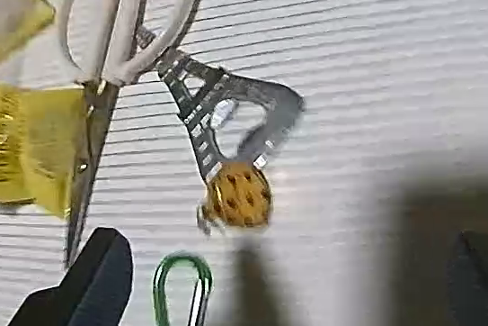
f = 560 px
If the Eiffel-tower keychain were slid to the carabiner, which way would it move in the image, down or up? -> down
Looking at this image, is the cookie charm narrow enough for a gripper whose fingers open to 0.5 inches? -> No
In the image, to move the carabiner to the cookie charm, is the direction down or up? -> up
